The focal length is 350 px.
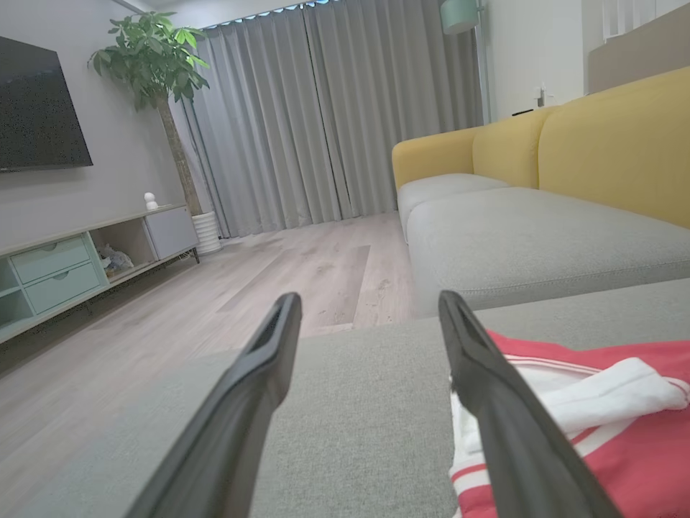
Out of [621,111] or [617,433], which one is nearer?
[617,433]

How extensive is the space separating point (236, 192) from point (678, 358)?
3908mm

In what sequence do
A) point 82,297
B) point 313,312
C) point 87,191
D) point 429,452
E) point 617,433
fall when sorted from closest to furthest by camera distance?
1. point 617,433
2. point 429,452
3. point 313,312
4. point 82,297
5. point 87,191

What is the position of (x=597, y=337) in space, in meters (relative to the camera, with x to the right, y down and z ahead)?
(0.243, 0.075, 0.315)

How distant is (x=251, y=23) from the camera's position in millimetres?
3379

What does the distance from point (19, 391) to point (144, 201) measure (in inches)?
74.20

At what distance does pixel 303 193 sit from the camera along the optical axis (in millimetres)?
3726

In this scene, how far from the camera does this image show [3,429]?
3.560ft

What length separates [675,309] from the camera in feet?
1.096

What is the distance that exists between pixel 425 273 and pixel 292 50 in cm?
331.5

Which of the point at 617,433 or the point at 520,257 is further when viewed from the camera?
the point at 520,257

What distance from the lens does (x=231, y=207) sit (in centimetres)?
384.3

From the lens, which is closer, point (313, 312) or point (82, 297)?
point (313, 312)

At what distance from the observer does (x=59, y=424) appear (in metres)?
1.061

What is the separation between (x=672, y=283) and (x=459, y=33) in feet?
11.613

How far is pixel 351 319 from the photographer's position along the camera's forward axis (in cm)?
136.7

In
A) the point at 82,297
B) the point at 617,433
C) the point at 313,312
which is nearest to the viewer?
the point at 617,433

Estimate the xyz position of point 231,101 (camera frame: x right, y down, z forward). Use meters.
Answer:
(-1.108, -1.545, 3.580)

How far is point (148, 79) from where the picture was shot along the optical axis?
2.786 metres

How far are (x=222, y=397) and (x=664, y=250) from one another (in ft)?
2.536

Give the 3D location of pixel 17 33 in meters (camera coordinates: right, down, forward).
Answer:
(-1.872, -1.291, 2.054)

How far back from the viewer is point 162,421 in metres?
0.364

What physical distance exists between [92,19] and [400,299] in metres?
3.070
